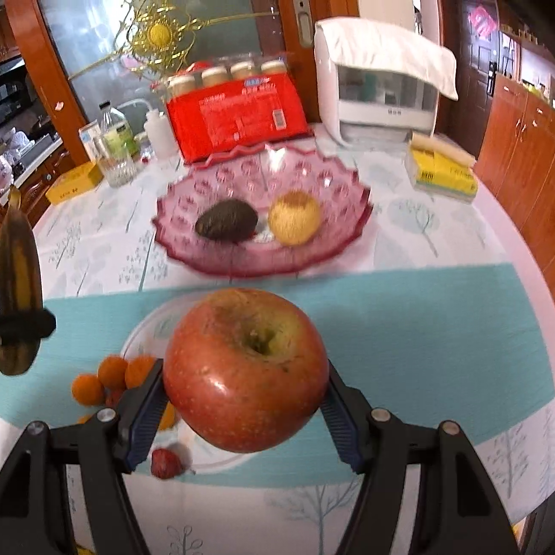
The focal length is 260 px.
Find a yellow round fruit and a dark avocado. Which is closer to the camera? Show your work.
Yellow round fruit: pixel (294, 217), depth ≈ 28.7 cm
Dark avocado: pixel (227, 220), depth ≈ 31.5 cm
Depths: 28.7 < 31.5
Closer: yellow round fruit
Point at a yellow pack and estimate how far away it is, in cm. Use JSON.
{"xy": [440, 173], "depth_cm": 32.0}
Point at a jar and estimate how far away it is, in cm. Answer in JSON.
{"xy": [116, 141], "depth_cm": 53.5}
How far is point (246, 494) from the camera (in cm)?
18.9
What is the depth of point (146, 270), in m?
0.362
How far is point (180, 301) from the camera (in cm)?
32.1
